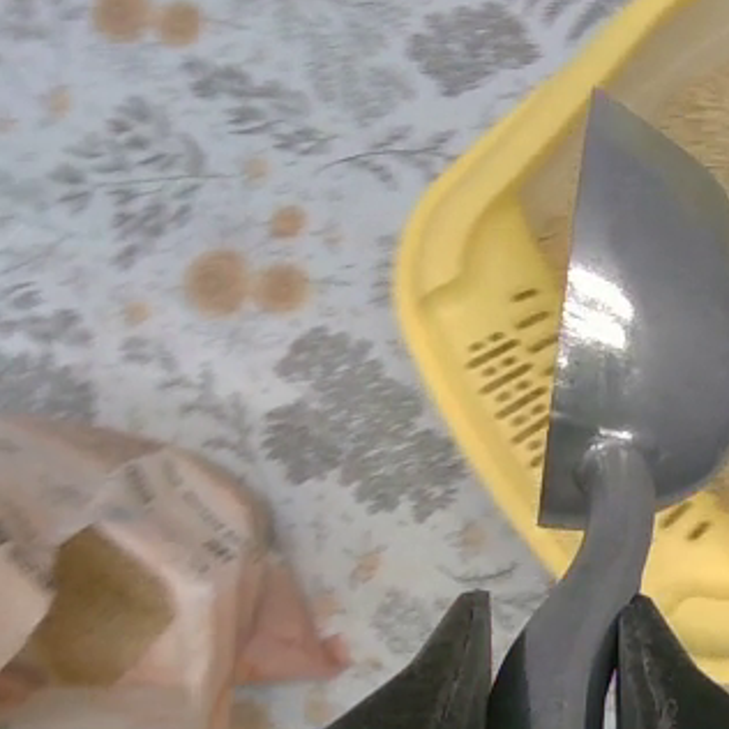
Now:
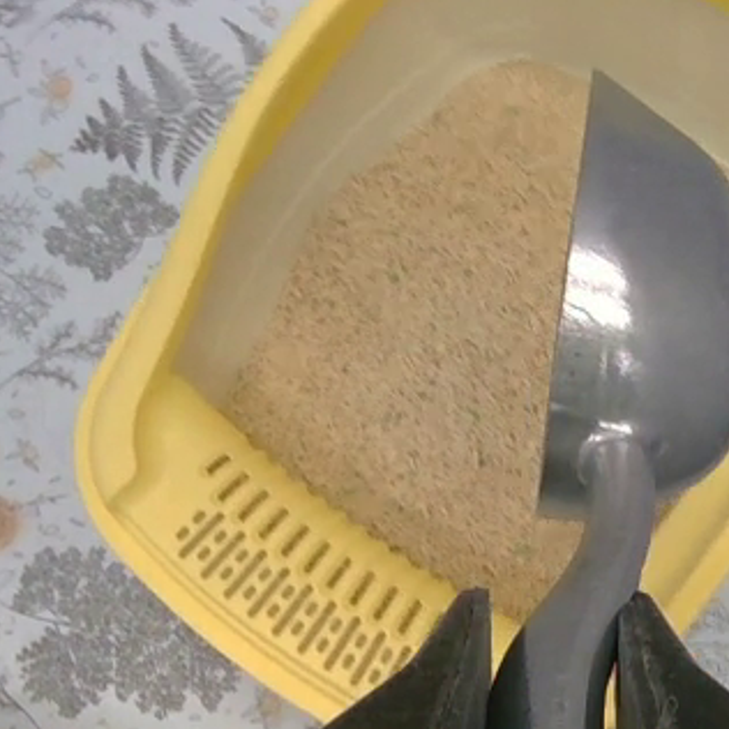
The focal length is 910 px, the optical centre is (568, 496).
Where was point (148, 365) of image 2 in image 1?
[501, 181]
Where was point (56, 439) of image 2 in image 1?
[361, 230]
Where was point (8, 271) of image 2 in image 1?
[367, 62]
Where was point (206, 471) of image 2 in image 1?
[513, 298]
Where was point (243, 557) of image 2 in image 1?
[523, 386]
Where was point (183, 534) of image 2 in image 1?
[476, 347]
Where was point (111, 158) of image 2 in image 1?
out of view
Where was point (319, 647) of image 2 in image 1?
hidden
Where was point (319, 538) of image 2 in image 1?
hidden
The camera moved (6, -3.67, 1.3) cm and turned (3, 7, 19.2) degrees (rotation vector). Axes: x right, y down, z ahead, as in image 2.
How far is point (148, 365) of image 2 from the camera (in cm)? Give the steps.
In image 1: (501, 181)
Lens distortion: small
Without the rotation = (501, 181) rotated by (-3, -7, -19.2) degrees = (298, 284)
Disparity in x = 298 − 148 = 150 px
Pixels from centre = 298 − 568 = -270 px
Depth = (focal length × move right − pixels from centre × move ahead) ÷ disparity = (910 × 6 − (-270) × 1.3) ÷ 150 = (5460 − (-351)) ÷ 150 = 5811 ÷ 150 = 38.7 cm
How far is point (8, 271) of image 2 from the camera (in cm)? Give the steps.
In image 1: (367, 62)
Lens distortion: too large to triangulate
Estimated depth ≈ 49.5 cm
